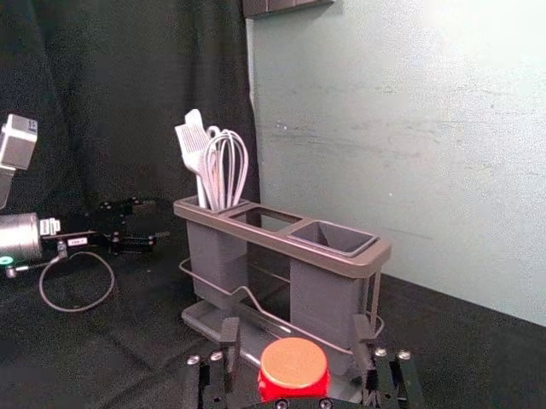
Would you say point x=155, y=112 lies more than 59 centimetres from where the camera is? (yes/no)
Yes
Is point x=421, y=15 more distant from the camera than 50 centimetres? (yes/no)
Yes
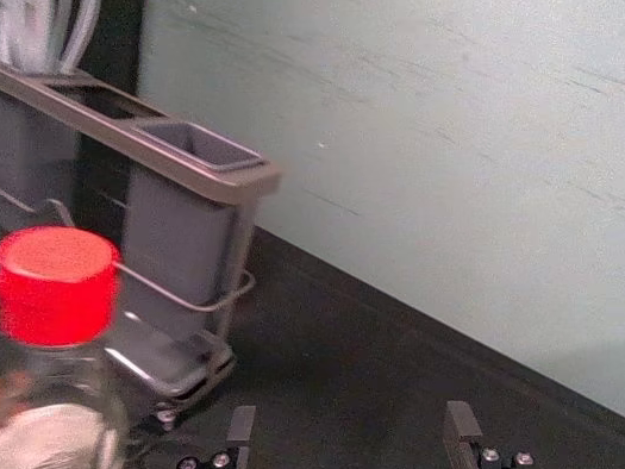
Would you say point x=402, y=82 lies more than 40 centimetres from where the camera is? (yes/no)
Yes
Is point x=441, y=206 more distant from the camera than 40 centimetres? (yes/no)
Yes
